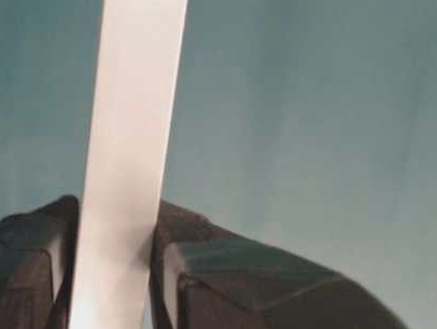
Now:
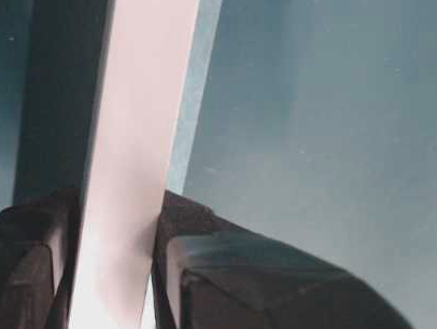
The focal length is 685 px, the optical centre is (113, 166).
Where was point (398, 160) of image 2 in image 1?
[268, 84]
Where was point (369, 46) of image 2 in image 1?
[248, 32]
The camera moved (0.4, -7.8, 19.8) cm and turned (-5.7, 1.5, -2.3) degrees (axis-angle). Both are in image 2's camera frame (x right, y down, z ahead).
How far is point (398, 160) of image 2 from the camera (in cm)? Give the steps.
Match in image 1: (268, 84)
Lens distortion: small
Corrected for the turn = (268, 84) rotated by (5.7, -1.5, 2.3) degrees = (256, 21)
Parallax in x = 256 - 398 = -142 px
Pixels from centre = 256 - 113 = 143 px
Depth = (focal length · move right - pixels from centre · move ahead) / parallax = (685 · 0.4 - 143 · 19.8) / (-142) = (274 - 2831.4) / (-142) = -2557.4 / (-142) = 18.0 cm
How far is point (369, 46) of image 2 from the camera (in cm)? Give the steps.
Match in image 1: (248, 32)
Lens distortion: small
Corrected for the turn = (248, 32) rotated by (5.7, -1.5, 2.3) degrees = (239, -34)
Parallax in x = 239 - 369 = -130 px
Pixels from centre = 239 - 113 = 126 px
Depth = (focal length · move right - pixels from centre · move ahead) / parallax = (685 · 0.4 - 126 · 19.8) / (-130) = (274 - 2494.8) / (-130) = -2220.8 / (-130) = 17.1 cm
